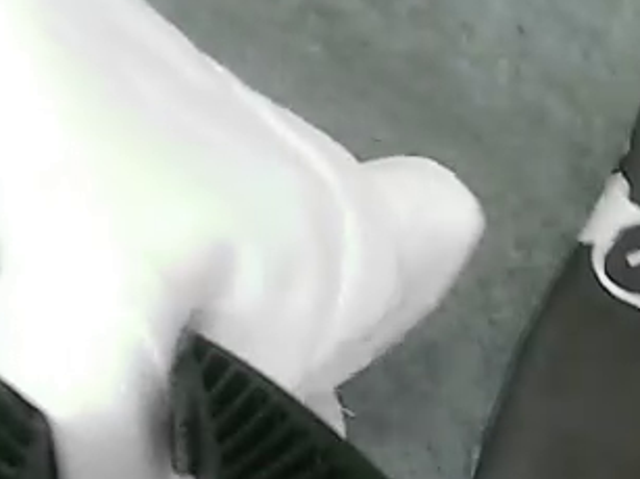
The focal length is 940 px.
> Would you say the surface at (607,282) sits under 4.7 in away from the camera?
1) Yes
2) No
2
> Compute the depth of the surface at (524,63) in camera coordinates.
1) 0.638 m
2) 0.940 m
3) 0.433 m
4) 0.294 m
4
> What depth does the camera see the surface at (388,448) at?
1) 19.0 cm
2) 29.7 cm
2
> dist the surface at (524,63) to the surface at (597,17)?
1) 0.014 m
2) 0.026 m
2
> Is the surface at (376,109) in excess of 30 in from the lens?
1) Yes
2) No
2
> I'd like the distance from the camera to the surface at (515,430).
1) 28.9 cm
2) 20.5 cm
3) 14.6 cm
1
